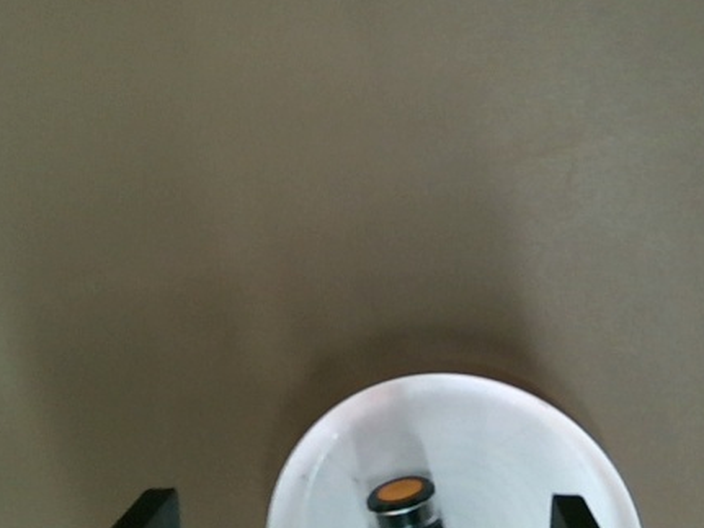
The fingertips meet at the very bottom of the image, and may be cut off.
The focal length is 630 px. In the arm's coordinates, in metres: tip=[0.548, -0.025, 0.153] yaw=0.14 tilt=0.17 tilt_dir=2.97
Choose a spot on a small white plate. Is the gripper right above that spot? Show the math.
Small white plate: pixel (494, 447)
Spot straight below the gripper: (436, 382)
Offset right in the image ~ 0.028 m
Offset up in the image ~ -0.033 m
Image right, in the arm's axes = (cos(yaw), sin(yaw)) = (cos(0.14), sin(0.14)) = (0.990, 0.140)
Image up, in the arm's axes = (-sin(yaw), cos(yaw)) = (-0.140, 0.990)
Move = offset right * image right + offset up * image up = 0.028 * (0.990, 0.140) + (-0.033) * (-0.140, 0.990) = (0.032, -0.029) m
New position = tip + move = (0.548, -0.025) + (0.032, -0.029) = (0.580, -0.054) m
Length of the move = sqrt(0.032**2 + (-0.029)**2) = 0.043 m
Lined up (within 0.02 m)? 0.043 >= 0.02, so no
